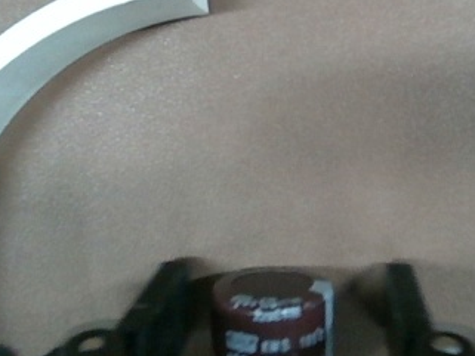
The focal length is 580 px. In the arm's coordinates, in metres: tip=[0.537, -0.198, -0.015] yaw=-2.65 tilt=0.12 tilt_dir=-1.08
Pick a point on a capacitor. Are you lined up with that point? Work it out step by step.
Capacitor: pixel (274, 346)
Going straight down, the gripper lands at: (283, 311)
Error right in the picture ≈ 0.001 m
Error up in the picture ≈ 0.005 m, after correcting for the viewing angle (in raw pixels, the point is below the landing spot)
Picture right, in the arm's axes = (cos(yaw), sin(yaw)) = (cos(-2.65), sin(-2.65)) = (-0.882, -0.472)
Picture up, in the arm's axes = (-sin(yaw), cos(yaw)) = (0.472, -0.882)
Move = error right × picture right + error up × picture up = 0.001 × (-0.882, -0.472) + 0.005 × (0.472, -0.882) = (0.001, -0.005) m
New position = tip + move = (0.537, -0.198) + (0.001, -0.005) = (0.538, -0.203) m
Distance to move = √(0.001² + (-0.005)²) = 0.005 m
Lined up (within 0.02 m)? 0.005 < 0.02, so yes
